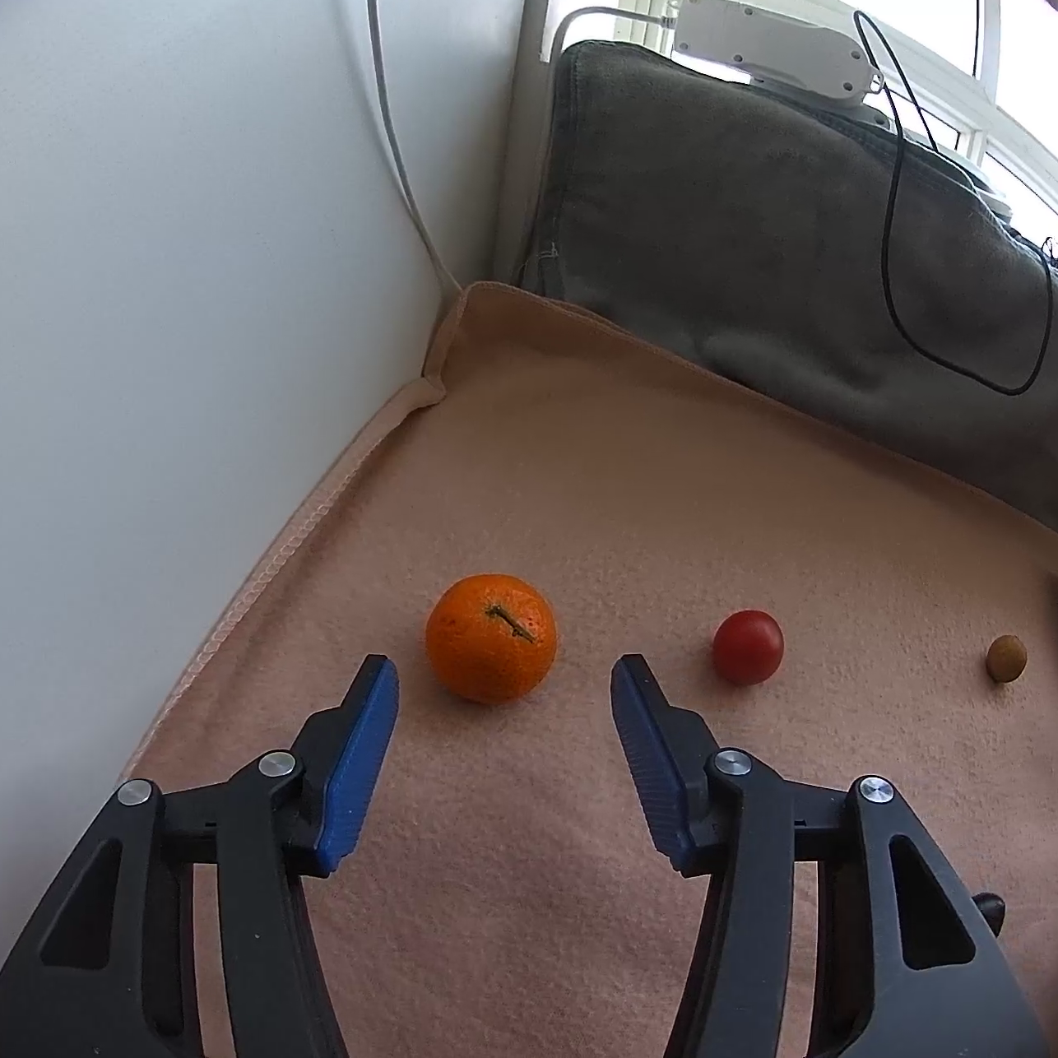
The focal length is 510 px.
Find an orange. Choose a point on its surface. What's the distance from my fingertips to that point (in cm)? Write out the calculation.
Where the fingertips would meet: at (505, 667), depth ~ 13.1 cm
Orange: at (489, 636), depth ~ 12.6 cm
Ahead = object depth - fingertip depth = 12.6 - 13.1 = -0.5 cm
Right of the fingertips ~ -0.4 cm
Down from the fingertips ~ -0.9 cm
Straight-line distance = sqrt(ahead**2 + right**2 + down**2) = sqrt((-0.5)**2 + (-0.4)**2 + (-0.9)**2) = 1.1 cm
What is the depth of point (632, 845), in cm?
11.3
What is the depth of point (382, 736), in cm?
9.8
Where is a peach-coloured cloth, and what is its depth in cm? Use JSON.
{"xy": [508, 911], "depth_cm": 9.8}
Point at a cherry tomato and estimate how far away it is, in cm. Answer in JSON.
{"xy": [750, 643], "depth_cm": 14.5}
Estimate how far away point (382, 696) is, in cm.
10.1
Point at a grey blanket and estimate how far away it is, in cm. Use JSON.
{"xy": [713, 216], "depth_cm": 22.2}
